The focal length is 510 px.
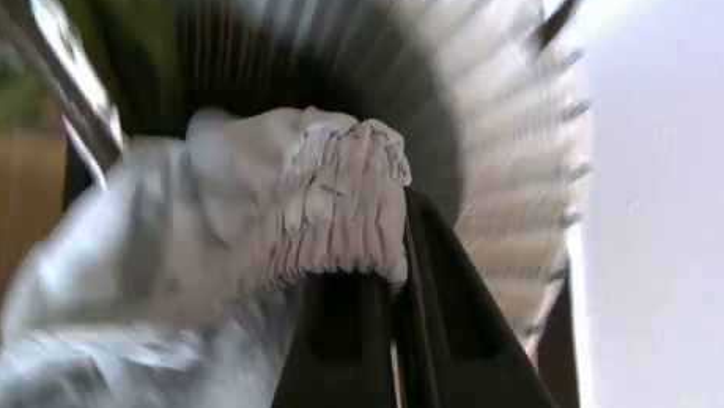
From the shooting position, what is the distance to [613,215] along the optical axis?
0.790 meters

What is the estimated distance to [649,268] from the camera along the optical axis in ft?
2.386

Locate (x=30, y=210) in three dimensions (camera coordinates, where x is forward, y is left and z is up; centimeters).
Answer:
(59.0, 39.3, -0.8)

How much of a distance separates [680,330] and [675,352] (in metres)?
0.030

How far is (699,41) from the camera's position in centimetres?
67.4

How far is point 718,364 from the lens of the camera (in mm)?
625

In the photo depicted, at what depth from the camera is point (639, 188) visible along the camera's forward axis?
750mm

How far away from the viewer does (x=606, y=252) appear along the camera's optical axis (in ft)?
2.621

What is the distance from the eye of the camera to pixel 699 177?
66.8 cm

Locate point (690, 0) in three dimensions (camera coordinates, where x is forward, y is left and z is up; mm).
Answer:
(683, -428, 265)

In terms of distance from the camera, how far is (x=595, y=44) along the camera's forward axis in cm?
81.8

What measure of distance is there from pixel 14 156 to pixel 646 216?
0.834 meters

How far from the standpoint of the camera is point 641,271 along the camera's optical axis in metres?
0.740

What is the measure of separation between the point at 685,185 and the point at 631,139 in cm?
10.9

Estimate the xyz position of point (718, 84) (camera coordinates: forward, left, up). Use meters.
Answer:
(0.650, -0.444, 0.149)

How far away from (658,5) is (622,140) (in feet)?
0.622
